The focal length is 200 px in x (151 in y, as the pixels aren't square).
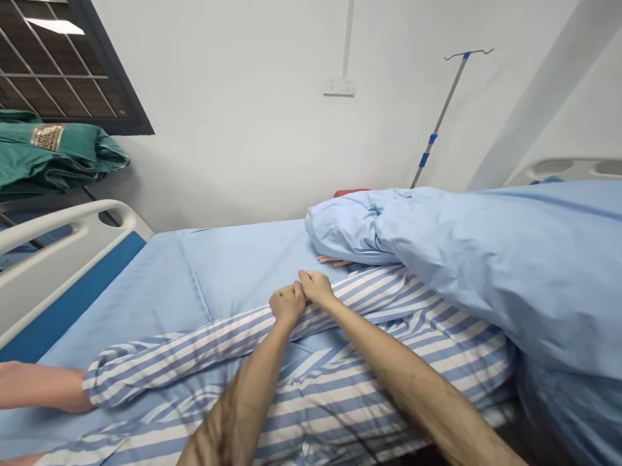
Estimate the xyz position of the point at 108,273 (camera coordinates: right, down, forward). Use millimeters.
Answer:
(-633, 169, 630)

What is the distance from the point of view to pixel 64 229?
1.878ft

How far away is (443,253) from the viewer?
370 millimetres

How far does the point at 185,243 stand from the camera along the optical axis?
0.813m

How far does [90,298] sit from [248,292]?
42.6cm

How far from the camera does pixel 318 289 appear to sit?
407 mm

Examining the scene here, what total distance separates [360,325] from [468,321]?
0.785ft

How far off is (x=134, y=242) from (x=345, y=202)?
0.819 m

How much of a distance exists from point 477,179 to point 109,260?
70.81 inches

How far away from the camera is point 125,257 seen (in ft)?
2.354

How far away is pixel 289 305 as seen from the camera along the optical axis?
0.408 metres

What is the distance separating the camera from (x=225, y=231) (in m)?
0.913

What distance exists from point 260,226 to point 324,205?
42.3cm

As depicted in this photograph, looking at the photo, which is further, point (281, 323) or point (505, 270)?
point (281, 323)

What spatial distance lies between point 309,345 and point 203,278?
1.354ft

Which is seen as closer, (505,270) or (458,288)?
(505,270)

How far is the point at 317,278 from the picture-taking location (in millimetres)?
431

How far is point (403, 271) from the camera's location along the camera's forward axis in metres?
0.538

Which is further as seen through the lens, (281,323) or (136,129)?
(136,129)

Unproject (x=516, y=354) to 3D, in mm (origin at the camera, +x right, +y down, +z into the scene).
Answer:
(370, 287, 360)

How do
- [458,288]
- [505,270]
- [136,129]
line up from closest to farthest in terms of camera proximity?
[505,270]
[458,288]
[136,129]

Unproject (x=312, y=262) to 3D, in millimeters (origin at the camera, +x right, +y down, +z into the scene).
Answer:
(6, 140, 727)

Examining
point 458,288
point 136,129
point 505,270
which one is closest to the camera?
point 505,270
